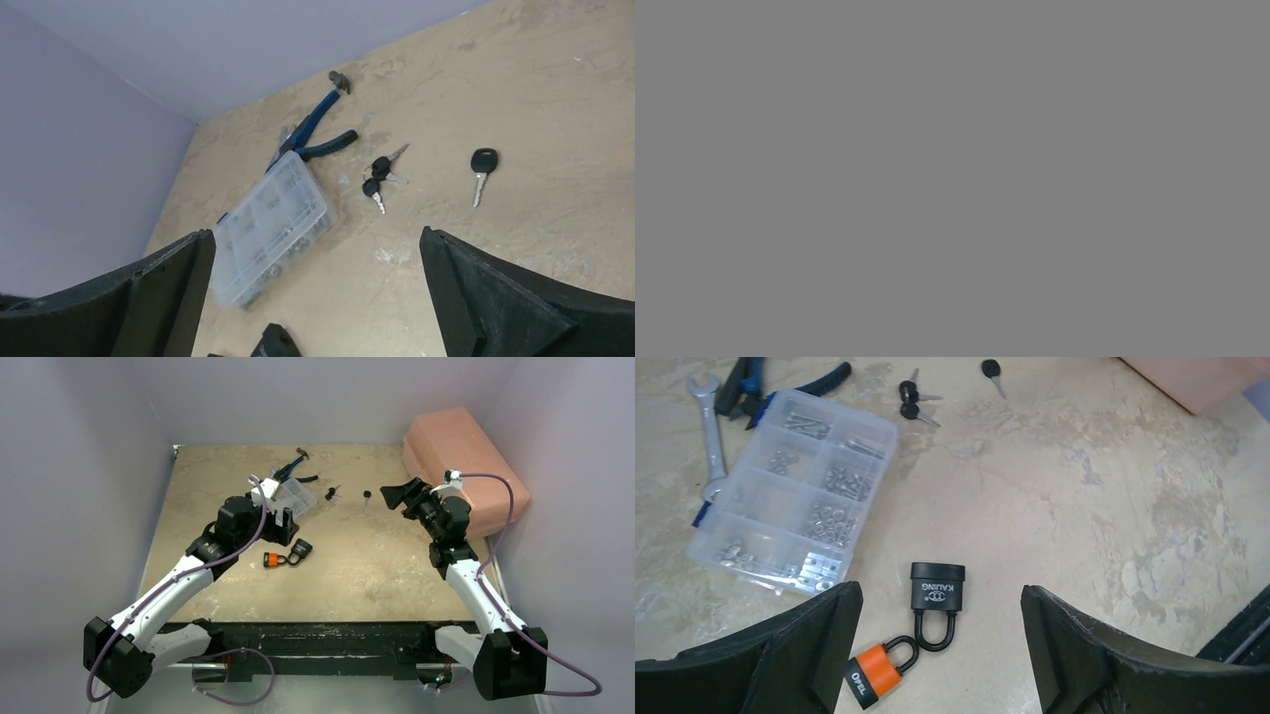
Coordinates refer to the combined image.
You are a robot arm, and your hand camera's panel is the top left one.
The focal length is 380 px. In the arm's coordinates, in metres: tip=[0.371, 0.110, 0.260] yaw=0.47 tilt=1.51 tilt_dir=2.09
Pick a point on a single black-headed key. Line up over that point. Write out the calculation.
Single black-headed key: at (481, 168)
Where the gripper would land: (520, 341)
Gap right in the picture ≈ 0.017 m, ignoring height (the point only appears left of the landing spot because of the viewpoint)
Gap up in the picture ≈ 0.161 m
Picture right, in the arm's axes = (cos(yaw), sin(yaw)) = (cos(0.47), sin(0.47)) = (0.892, 0.453)
Picture up, in the arm's axes = (-sin(yaw), cos(yaw)) = (-0.453, 0.892)
Move = gap right × picture right + gap up × picture up = 0.017 × (0.892, 0.453) + 0.161 × (-0.453, 0.892) = (-0.058, 0.151) m
Target = tip + move = (0.371, 0.110) + (-0.058, 0.151) = (0.313, 0.261) m
Distance to move = √((-0.058)² + 0.151²) = 0.162 m
Lined up already (within 0.02 m)? 0.162 ≥ 0.02, so no
